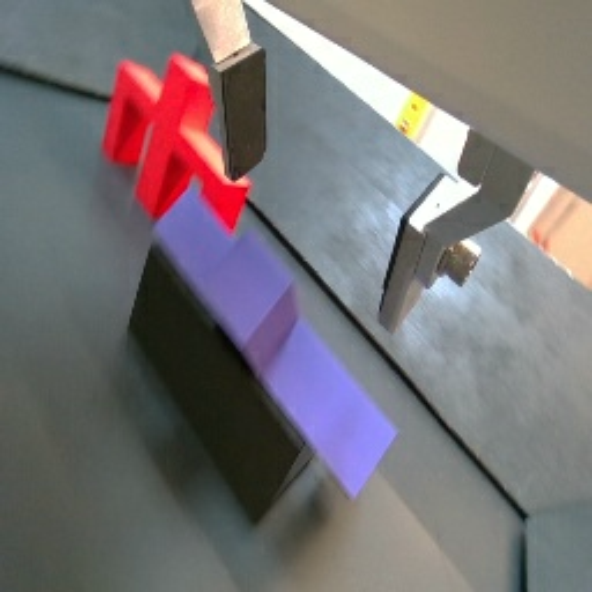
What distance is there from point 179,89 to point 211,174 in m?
0.062

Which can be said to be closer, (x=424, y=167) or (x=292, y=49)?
(x=424, y=167)

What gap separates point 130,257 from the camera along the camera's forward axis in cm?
27.2

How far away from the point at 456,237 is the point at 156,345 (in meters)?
0.173

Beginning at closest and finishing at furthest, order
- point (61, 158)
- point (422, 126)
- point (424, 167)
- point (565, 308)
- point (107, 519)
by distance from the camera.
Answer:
point (107, 519)
point (61, 158)
point (565, 308)
point (424, 167)
point (422, 126)

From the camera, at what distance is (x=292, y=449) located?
0.554ft

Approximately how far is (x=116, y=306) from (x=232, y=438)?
0.349 ft

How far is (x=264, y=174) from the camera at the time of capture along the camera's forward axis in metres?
0.468

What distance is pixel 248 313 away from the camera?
153 millimetres

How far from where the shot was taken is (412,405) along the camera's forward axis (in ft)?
1.158

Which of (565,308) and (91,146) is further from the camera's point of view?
(565,308)

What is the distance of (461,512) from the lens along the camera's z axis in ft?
0.931

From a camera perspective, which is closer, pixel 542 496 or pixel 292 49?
pixel 542 496

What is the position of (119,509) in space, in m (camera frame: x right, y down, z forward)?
(-0.074, 0.069, 0.157)

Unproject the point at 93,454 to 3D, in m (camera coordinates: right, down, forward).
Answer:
(-0.090, 0.054, 0.166)

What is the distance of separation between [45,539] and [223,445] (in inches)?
3.18

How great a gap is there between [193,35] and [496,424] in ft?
1.824

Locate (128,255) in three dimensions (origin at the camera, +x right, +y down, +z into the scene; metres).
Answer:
(-0.121, -0.024, 0.271)

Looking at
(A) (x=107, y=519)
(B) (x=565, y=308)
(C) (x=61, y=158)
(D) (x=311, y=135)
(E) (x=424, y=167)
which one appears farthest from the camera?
(D) (x=311, y=135)

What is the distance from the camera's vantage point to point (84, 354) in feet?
0.647

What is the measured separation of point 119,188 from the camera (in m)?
0.326

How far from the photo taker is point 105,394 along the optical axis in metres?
0.189

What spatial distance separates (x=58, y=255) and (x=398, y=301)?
0.220 meters
